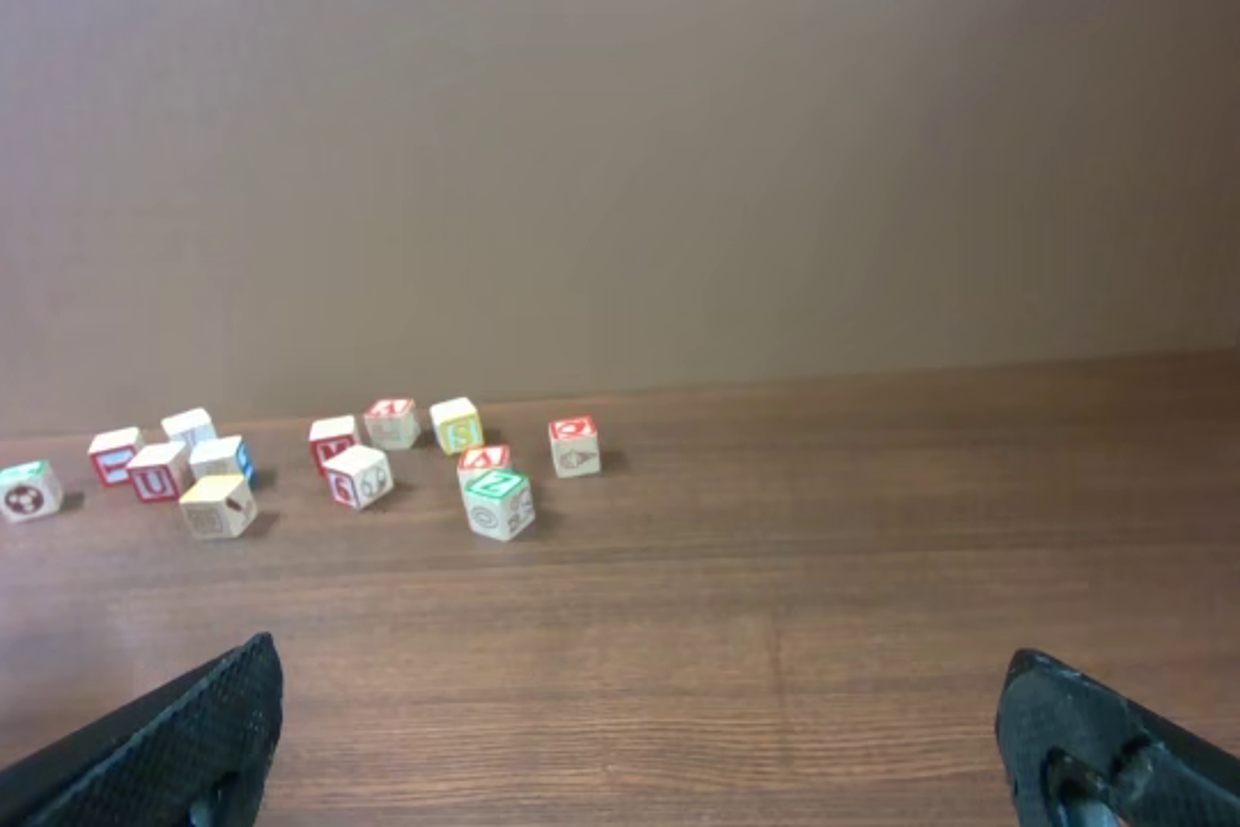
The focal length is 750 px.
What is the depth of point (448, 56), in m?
0.522
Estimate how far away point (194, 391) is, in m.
0.642
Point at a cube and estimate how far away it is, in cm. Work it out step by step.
Position in the image: (28, 492)
Edge pixels: (19, 464), (34, 517)
Size in the image = sqrt((34 - 19)^2 + (517 - 464)^2) = 55 px
Actual size ≈ 3.8 cm
Distance = focal length * actual size / size in the image = 750 * 3.8 / 55 = 51.8 cm
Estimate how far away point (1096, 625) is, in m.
0.348
